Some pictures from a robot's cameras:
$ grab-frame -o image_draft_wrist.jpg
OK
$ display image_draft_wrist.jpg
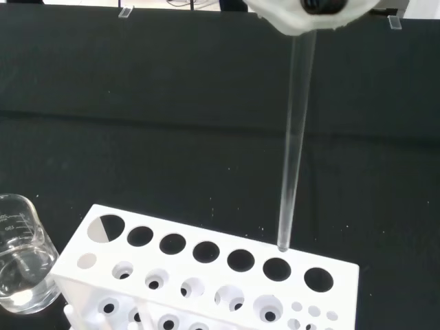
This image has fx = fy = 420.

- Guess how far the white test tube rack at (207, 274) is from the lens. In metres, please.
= 0.323
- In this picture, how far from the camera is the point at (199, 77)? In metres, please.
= 0.659
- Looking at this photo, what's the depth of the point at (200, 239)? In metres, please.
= 0.346
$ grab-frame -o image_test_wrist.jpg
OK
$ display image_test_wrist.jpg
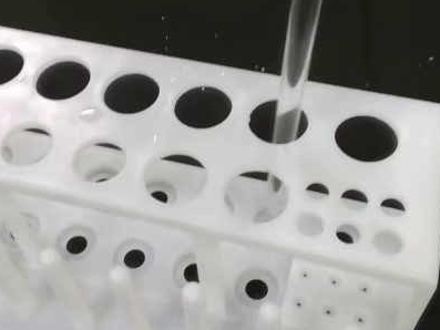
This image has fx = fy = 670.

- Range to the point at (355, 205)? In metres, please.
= 0.233
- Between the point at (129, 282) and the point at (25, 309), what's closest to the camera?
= point at (129, 282)
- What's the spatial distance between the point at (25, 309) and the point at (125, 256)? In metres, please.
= 0.049
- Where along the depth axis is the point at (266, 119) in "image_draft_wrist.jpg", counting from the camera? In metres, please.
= 0.588
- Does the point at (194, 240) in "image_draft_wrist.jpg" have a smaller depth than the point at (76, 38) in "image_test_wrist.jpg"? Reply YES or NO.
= YES
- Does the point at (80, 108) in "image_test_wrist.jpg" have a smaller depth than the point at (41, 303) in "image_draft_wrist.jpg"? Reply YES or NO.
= YES
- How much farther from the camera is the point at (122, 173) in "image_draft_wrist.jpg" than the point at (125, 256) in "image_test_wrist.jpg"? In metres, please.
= 0.204
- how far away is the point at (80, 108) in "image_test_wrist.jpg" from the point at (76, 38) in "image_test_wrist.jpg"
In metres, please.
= 0.155
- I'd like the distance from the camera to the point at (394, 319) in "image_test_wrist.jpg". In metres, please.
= 0.276
